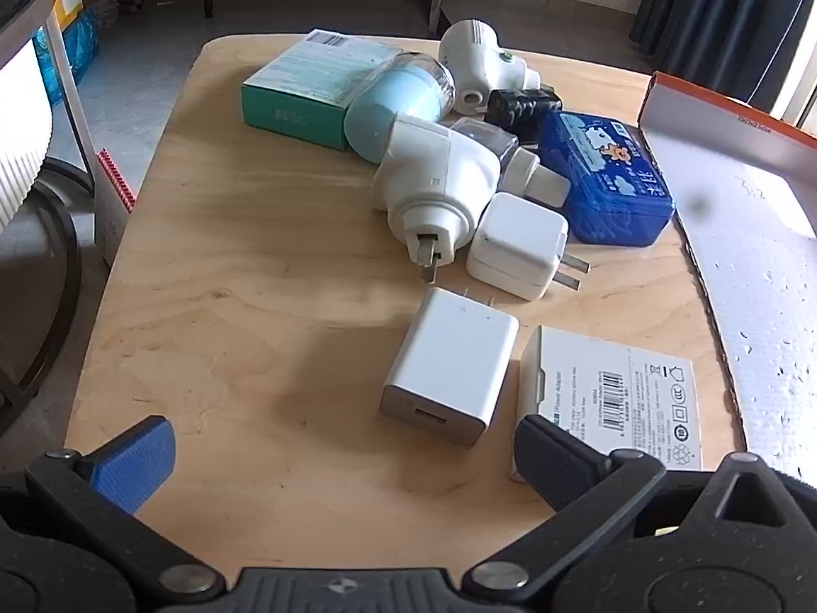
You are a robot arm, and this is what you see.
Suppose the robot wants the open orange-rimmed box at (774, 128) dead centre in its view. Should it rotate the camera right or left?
Right.
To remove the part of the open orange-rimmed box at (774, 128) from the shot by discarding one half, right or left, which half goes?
Right.
